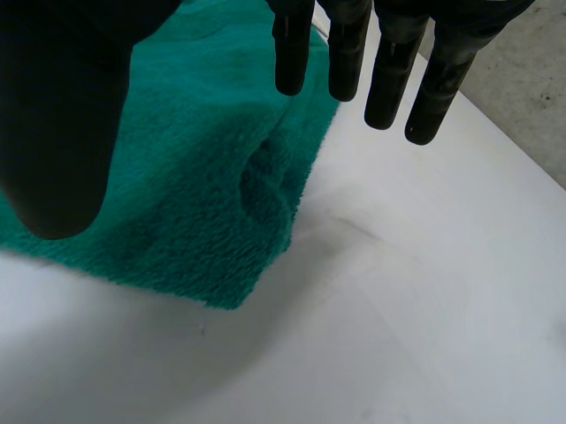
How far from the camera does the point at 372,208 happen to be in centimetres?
27.6

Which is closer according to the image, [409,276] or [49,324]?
[49,324]

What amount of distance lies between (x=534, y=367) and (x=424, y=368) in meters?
0.11

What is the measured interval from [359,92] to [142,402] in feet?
1.20

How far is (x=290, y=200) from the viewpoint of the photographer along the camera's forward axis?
23.4 cm

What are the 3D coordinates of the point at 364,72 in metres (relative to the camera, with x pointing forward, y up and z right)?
(0.440, 0.173, 0.107)

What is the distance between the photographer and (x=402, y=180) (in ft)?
1.06

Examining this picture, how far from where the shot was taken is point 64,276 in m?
0.15

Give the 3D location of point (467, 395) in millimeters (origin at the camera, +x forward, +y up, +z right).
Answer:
(207, -112, 113)

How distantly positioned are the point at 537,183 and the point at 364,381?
496 mm

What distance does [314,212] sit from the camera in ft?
0.79

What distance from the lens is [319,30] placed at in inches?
17.94

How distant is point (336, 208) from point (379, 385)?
119 millimetres

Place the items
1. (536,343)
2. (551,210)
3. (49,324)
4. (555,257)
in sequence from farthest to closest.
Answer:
(551,210)
(555,257)
(536,343)
(49,324)

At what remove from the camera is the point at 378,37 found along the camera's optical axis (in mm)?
576

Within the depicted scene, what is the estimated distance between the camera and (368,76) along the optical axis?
1.435 ft

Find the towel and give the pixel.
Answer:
(195, 177)
